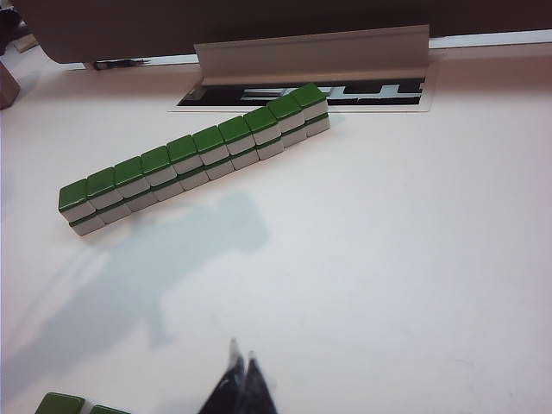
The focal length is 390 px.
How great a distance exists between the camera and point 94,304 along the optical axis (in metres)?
0.386

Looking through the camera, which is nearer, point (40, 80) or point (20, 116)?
point (20, 116)

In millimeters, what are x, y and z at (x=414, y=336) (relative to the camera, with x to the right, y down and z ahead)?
(98, 97, 290)

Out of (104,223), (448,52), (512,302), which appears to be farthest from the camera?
(448,52)

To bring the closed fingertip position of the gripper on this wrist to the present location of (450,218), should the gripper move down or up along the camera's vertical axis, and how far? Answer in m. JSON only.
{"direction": "up", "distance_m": 0.026}

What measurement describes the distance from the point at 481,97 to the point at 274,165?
258 millimetres

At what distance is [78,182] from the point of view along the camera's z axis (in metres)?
0.463

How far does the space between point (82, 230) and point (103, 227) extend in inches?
0.88

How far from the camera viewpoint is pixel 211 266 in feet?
1.259

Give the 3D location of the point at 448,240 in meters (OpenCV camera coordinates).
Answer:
(0.145, 0.030, 0.341)

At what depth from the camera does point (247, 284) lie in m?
0.359

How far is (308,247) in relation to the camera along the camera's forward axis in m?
0.371

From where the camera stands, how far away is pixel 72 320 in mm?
379

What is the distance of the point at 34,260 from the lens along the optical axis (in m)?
0.454

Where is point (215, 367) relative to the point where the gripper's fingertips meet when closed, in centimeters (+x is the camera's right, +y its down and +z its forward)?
(-4.3, 9.1, 21.5)

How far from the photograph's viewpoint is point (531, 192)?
355mm

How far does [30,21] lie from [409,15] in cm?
71.9

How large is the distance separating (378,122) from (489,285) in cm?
24.5

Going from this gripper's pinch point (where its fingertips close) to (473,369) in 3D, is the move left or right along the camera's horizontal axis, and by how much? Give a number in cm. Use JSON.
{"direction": "right", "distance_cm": 13.8}

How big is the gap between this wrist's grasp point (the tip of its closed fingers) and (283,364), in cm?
22.0

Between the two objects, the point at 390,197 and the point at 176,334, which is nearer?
the point at 176,334

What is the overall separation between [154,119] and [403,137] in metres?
0.388

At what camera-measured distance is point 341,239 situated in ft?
1.211

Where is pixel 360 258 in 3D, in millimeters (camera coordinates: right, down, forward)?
(71, 47, 350)

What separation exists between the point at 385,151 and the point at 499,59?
22.5 centimetres

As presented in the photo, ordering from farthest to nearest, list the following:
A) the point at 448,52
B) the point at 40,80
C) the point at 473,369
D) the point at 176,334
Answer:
the point at 40,80, the point at 448,52, the point at 176,334, the point at 473,369

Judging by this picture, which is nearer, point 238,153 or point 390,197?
point 390,197
